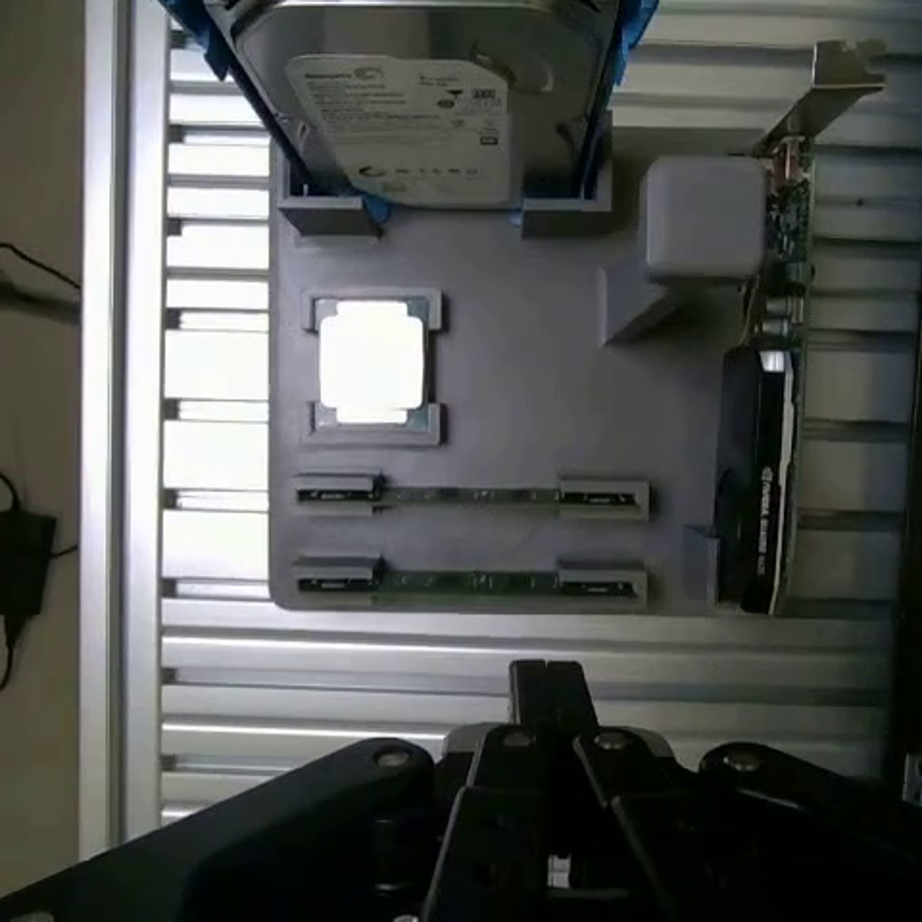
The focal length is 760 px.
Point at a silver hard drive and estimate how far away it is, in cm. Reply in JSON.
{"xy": [458, 104], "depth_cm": 22.1}
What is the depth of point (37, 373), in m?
1.182
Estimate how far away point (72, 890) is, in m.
0.074
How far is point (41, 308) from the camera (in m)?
0.600
